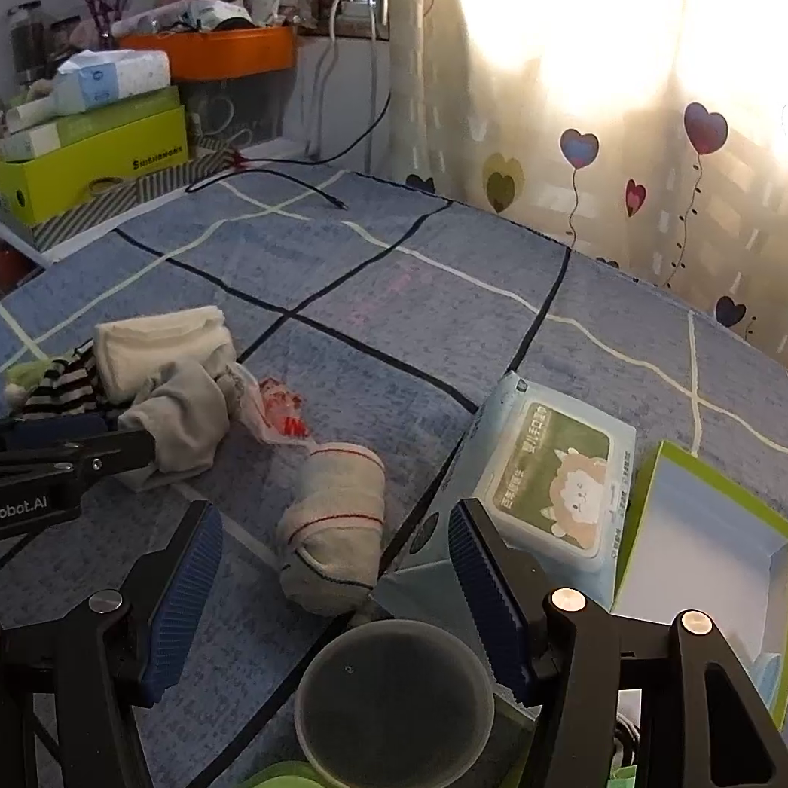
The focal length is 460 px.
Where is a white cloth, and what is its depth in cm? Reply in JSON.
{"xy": [331, 534], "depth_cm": 19.2}
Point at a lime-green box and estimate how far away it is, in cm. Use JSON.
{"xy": [34, 190], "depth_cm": 44.9}
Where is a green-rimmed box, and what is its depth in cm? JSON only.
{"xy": [704, 544], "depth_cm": 22.3}
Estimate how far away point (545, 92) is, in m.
0.414
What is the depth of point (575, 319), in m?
0.380
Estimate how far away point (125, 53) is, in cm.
45.6
